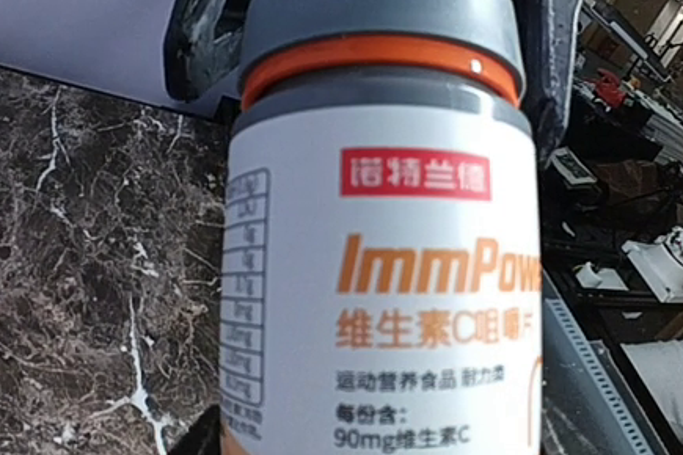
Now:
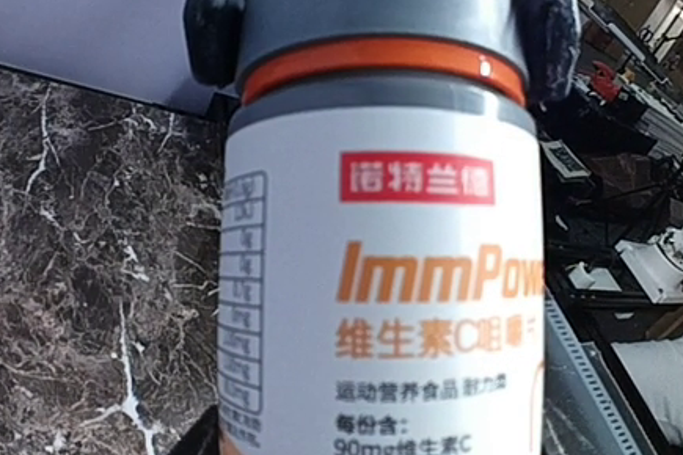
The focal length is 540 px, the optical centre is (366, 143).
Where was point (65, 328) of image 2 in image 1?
[74, 322]
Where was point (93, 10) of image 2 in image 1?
[102, 14]
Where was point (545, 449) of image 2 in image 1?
on the gripper
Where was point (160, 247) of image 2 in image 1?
[170, 244]
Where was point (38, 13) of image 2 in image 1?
[48, 17]
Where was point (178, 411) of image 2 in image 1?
[187, 404]
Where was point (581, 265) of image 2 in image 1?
[588, 266]
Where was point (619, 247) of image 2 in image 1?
[625, 247]
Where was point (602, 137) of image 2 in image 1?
[607, 143]
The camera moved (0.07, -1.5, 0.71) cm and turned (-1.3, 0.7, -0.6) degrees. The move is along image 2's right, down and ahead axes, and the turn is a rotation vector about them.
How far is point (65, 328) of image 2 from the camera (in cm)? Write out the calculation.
Same point in image 1: (74, 322)
Lens distortion: too large to triangulate
Depth: about 37.6 cm
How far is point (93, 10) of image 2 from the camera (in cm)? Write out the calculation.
Same point in image 1: (102, 14)
Lens distortion: too large to triangulate
Depth: about 63.4 cm
